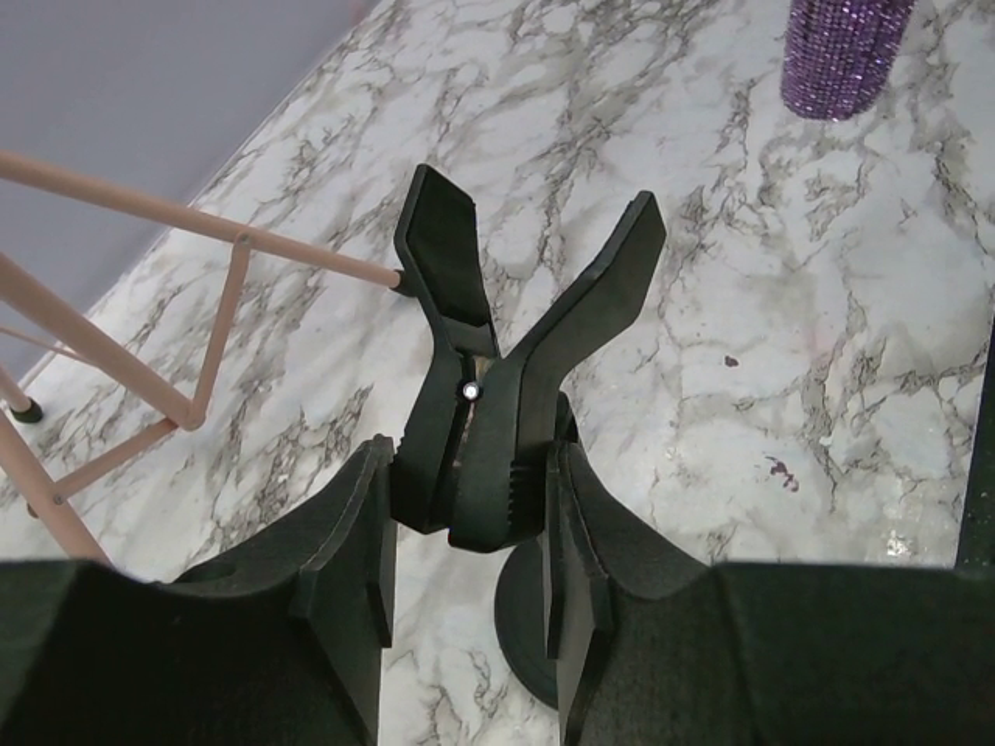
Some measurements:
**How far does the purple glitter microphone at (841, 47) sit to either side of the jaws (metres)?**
0.124 to the right

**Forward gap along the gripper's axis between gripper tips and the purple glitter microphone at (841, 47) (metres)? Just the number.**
0.140

